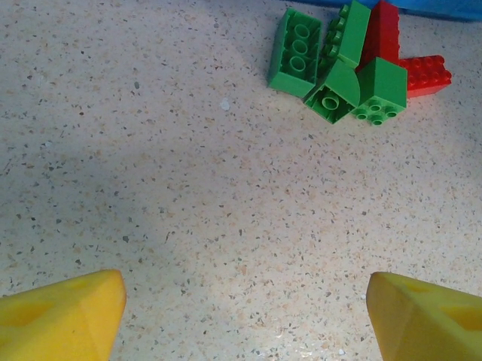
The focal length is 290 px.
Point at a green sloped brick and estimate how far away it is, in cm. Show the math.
Pixel: (347, 30)
Opposite edges: (327, 33), (364, 41)
Span in pixels = sqrt((364 - 327)^2 + (41 - 33)^2) = 38 px
Physical span: about 3.3 cm
Distance from the camera = focal length * physical span / span in pixels = 290 * 3.3 / 38 = 25.2 cm
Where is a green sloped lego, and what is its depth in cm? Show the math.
Pixel: (334, 98)
Opposite edges: (320, 115), (354, 73)
Span in pixels = sqrt((354 - 320)^2 + (115 - 73)^2) = 54 px
Physical span: about 4.0 cm
Distance from the camera = focal length * physical span / span in pixels = 290 * 4.0 / 54 = 21.5 cm
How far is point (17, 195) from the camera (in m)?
0.166
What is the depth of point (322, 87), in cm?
21.9
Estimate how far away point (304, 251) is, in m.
0.209
